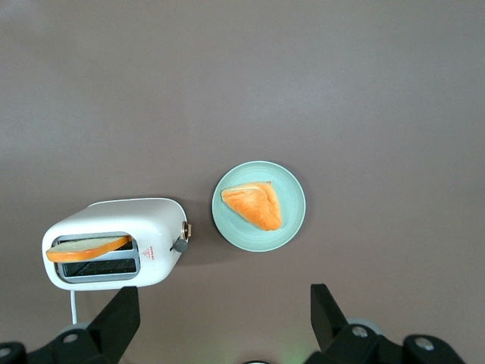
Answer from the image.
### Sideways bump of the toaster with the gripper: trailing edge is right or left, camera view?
right

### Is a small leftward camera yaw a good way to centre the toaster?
yes

